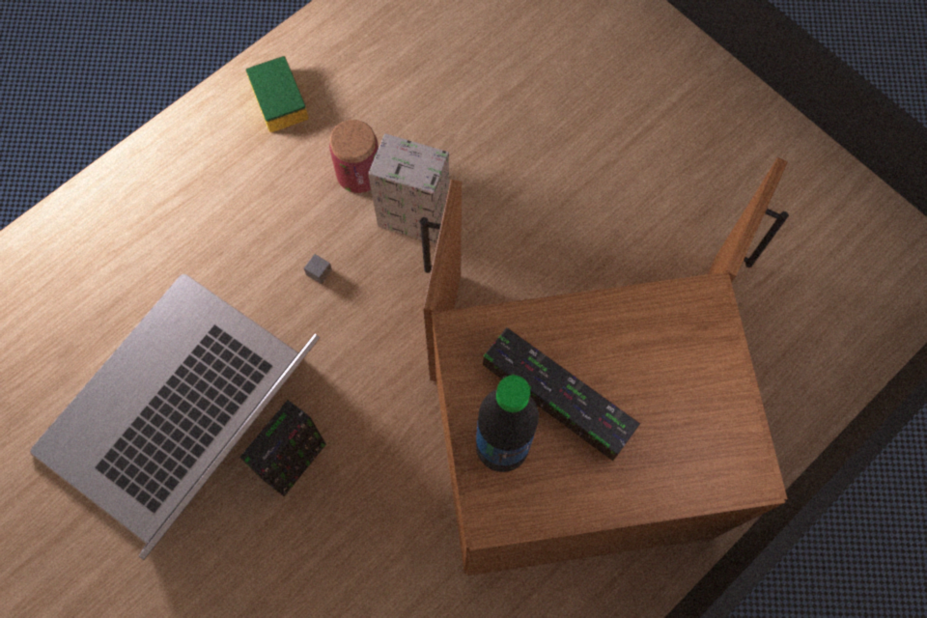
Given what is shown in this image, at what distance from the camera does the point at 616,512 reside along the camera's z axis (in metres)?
1.09

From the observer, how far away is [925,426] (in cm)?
230.5

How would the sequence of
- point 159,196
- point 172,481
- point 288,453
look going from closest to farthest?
point 288,453
point 172,481
point 159,196

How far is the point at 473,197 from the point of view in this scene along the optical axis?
1564 mm

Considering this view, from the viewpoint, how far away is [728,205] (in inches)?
61.49

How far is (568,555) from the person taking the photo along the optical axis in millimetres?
1303

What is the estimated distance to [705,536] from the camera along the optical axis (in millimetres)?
1337

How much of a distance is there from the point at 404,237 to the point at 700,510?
2.177ft

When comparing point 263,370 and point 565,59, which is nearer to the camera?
point 263,370

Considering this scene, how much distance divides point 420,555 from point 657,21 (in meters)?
0.97

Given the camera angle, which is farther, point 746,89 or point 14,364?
point 746,89

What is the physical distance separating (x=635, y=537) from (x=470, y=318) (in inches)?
13.33

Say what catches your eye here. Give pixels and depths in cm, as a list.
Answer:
- jar (353,154): 146.1 cm
- sponge (277,94): 157.9 cm

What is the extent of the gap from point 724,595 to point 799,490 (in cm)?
25.3

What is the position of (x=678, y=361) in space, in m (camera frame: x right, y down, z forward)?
(0.249, 0.061, 1.146)

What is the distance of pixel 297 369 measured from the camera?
4.807 feet

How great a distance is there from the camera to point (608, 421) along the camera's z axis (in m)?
1.08

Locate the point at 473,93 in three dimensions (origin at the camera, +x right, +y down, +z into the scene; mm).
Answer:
(17, -356, 1629)
